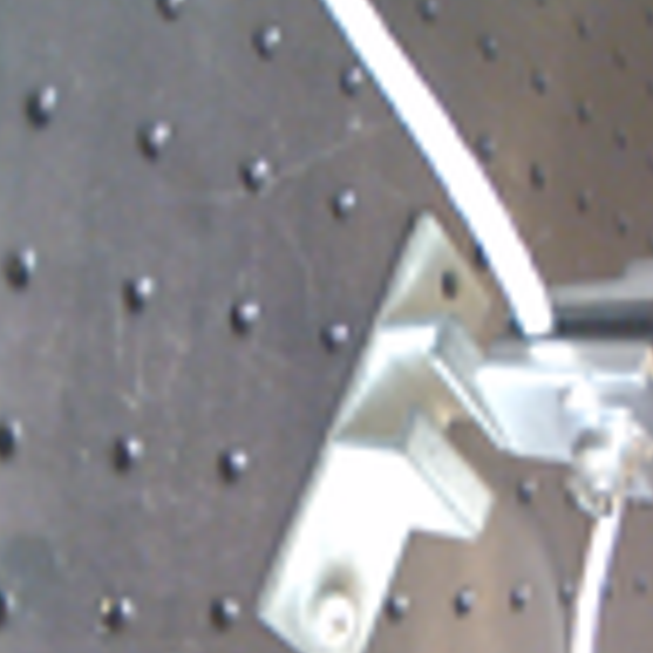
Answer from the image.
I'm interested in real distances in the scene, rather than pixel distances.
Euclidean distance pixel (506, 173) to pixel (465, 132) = 0.7 inches
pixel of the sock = no sock visible
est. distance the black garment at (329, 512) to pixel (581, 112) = black garment not visible
